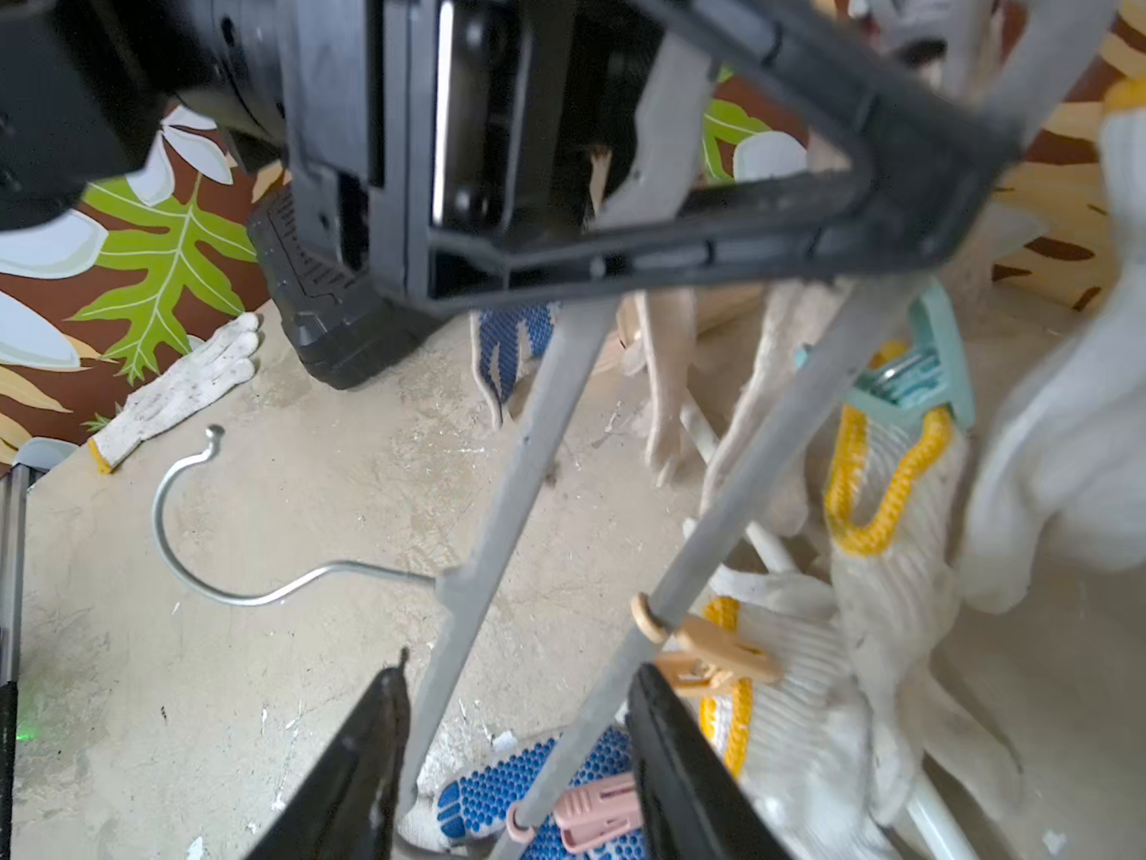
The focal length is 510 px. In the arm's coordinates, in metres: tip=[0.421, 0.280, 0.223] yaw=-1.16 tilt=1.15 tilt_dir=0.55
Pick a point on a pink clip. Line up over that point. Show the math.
Pink clip: at (599, 810)
Where the gripper would land: (641, 784)
Error right in the picture ≈ -0.018 m
Error up in the picture ≈ -0.011 m
Picture right, in the arm's axes = (cos(yaw), sin(yaw)) = (cos(-1.16), sin(-1.16)) = (0.399, -0.917)
Picture up, in the arm's axes = (-sin(yaw), cos(yaw)) = (0.917, 0.399)
Move = error right · picture right + error up · picture up = -0.018 · (0.399, -0.917) + (-0.011) · (0.917, 0.399) = (-0.017, 0.012) m
Target = tip + move = (0.421, 0.280) + (-0.017, 0.012) = (0.404, 0.292) m
Length of the move = √((-0.017)² + 0.012²) = 0.021 m
Lined up already (within 0.02 m)? 0.021 ≥ 0.02, so no
